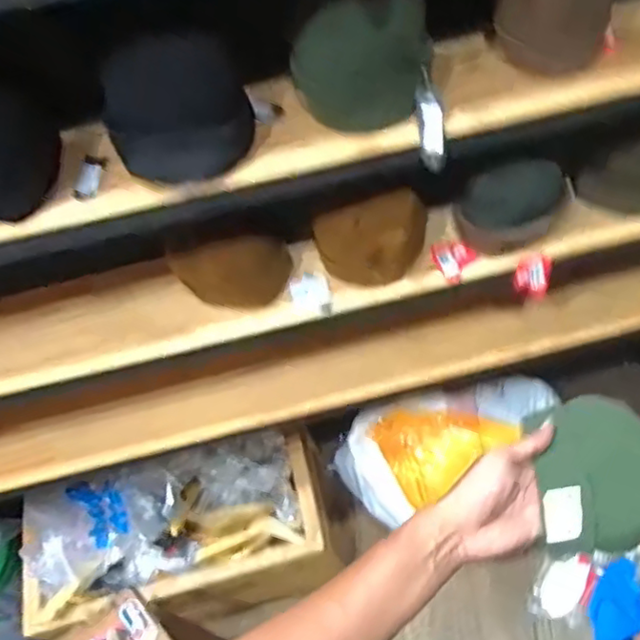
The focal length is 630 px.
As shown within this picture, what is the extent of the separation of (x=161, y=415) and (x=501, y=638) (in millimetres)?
906

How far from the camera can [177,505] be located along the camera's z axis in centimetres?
146.1

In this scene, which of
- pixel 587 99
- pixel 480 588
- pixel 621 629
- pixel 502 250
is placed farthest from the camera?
pixel 480 588

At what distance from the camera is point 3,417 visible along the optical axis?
1.210 m

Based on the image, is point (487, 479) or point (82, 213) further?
point (82, 213)

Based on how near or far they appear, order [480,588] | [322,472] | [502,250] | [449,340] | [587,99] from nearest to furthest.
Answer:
[587,99], [502,250], [449,340], [480,588], [322,472]

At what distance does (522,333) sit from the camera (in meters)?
1.167

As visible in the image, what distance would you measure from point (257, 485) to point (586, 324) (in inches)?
32.61

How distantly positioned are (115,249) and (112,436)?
1.089 ft

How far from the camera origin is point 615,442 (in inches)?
19.35

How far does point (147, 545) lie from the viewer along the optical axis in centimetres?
146.0

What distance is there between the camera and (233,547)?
1.458 metres

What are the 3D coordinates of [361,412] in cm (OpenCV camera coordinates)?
(9.5, 20.0, 136.6)

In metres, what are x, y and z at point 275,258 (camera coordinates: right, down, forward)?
(-0.052, -0.076, 0.986)

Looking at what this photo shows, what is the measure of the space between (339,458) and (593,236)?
2.984 ft

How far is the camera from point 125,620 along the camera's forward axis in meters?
1.101

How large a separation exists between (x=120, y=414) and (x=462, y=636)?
2.933 ft

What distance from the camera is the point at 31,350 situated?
1084mm

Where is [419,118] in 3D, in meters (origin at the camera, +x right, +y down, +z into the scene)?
(0.118, -0.211, 0.761)

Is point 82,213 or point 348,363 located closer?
point 82,213

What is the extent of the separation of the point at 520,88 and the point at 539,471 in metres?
0.513

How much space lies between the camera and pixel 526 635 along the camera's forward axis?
131.7 cm

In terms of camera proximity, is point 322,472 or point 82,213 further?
point 322,472
